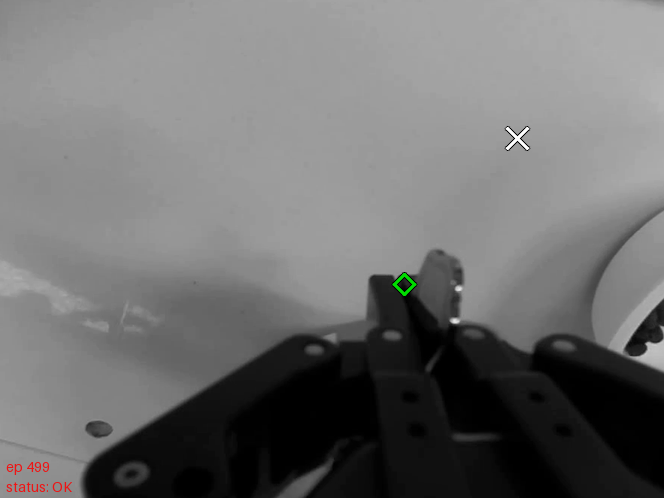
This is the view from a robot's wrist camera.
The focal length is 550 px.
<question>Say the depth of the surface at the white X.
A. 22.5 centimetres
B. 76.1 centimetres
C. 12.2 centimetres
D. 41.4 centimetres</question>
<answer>A</answer>
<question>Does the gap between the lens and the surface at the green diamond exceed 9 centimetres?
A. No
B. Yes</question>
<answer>B</answer>
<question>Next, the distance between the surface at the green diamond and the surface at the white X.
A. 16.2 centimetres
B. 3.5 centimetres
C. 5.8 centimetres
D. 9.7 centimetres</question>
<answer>D</answer>
